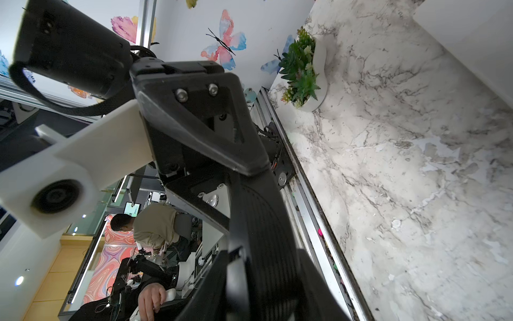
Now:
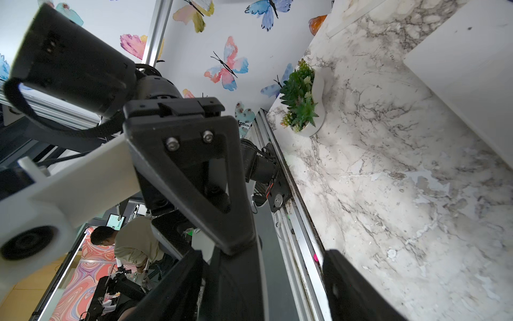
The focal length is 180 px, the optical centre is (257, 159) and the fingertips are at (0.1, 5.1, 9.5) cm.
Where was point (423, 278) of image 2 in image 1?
[428, 246]
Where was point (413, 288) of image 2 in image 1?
[417, 256]
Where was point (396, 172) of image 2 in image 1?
[402, 141]
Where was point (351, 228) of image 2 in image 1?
[355, 201]
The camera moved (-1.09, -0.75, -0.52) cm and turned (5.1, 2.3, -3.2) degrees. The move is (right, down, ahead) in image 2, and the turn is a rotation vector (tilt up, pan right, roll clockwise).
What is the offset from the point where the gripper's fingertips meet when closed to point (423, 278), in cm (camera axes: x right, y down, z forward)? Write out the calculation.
Match in image 1: (428, 246)
Lens distortion: small
Corrected for the turn = (428, 246) rotated by (-5.1, -2.3, 3.2) degrees = (417, 273)
Shift in x = 417 - 423 = -6 px, too small to triangulate
Estimated depth ≈ 19.2 cm
Right of the camera ≈ 17.8 cm
Down from the camera ≈ 11.9 cm
Offset = (right, down, depth) - fingertips = (17.8, 11.9, 19.2) - (0.1, 5.1, 9.5) = (17.7, 6.8, 9.7) cm
Is that point where the fingertips would close? no
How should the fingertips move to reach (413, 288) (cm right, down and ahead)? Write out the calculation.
Match in image 1: (417, 256)
Lens distortion: small
Corrected for the turn = (417, 256) rotated by (-5.1, -2.3, 3.2) degrees = (407, 283)
Shift in x = 407 - 413 = -6 px, too small to triangulate
Estimated depth ≈ 19.6 cm
Right of the camera ≈ 17.1 cm
Down from the camera ≈ 13.2 cm
Offset = (right, down, depth) - fingertips = (17.1, 13.2, 19.6) - (0.1, 5.1, 9.5) = (17.0, 8.1, 10.1) cm
Is that point where the fingertips would close? no
